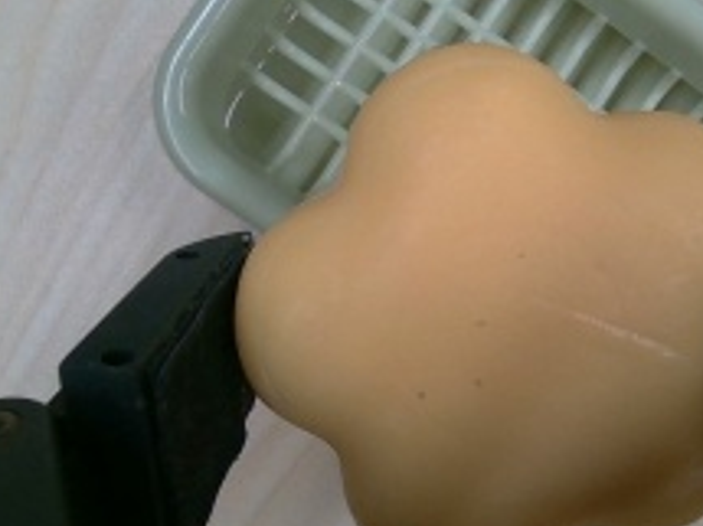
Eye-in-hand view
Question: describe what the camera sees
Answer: A smooth orange, flower-shaped object that looks like soap is close to the camera, with a pale green slatted dish behind it and a black gripper finger at the left.

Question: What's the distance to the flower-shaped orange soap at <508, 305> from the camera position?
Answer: Roughly 7.6 centimetres

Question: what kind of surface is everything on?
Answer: It's a pale surface with a wood-grain look.

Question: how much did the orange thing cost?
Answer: Can't tell from the photo.

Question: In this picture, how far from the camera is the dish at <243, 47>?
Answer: Roughly 14.8 centimetres

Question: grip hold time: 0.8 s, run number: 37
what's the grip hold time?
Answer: 0.8 s

